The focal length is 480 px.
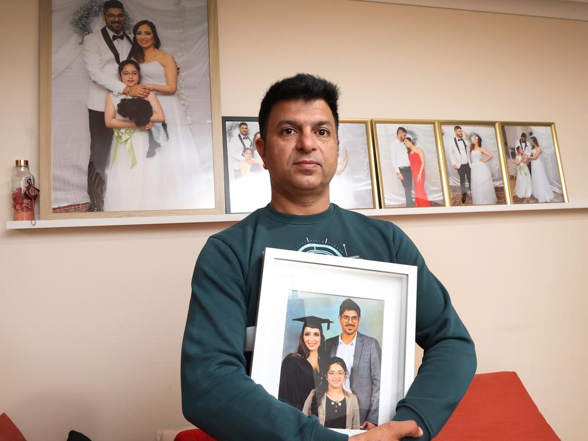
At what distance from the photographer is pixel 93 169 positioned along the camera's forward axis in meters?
2.24

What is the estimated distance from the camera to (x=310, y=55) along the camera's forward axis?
2.60 meters

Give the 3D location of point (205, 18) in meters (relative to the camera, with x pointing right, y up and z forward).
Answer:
(-0.45, 1.04, 2.46)

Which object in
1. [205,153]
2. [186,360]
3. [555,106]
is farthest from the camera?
[555,106]

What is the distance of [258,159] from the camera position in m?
2.42

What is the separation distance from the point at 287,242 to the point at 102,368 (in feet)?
4.67

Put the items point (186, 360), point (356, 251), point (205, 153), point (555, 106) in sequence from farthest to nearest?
point (555, 106) > point (205, 153) > point (356, 251) > point (186, 360)

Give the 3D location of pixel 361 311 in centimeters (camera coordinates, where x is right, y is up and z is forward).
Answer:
(16, -22, 117)

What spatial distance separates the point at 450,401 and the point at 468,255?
65.7 inches

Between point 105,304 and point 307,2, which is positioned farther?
point 307,2

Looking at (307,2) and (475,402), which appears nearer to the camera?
(475,402)

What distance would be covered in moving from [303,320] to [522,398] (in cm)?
154

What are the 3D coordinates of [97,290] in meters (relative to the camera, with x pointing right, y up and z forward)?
(-0.91, -0.33, 2.23)

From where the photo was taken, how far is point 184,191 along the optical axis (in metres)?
2.31

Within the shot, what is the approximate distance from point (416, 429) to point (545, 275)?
2070 millimetres

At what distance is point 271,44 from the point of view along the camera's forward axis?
255 cm

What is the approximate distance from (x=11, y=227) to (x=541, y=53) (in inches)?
120

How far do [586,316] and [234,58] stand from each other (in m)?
2.45

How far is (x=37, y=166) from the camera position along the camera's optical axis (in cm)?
222

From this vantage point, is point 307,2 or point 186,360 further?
point 307,2

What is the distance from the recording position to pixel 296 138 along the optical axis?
4.23 feet

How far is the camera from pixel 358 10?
2.70 m

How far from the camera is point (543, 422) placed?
208 cm
